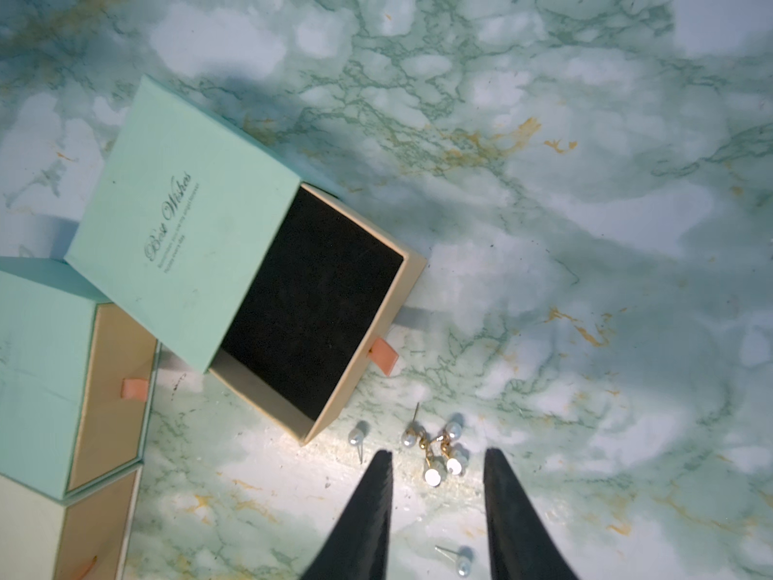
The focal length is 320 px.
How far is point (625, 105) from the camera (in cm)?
14.2
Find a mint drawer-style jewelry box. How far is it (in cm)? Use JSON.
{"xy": [244, 267], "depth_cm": 13.5}
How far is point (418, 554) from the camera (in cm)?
15.8
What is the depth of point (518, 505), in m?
0.072
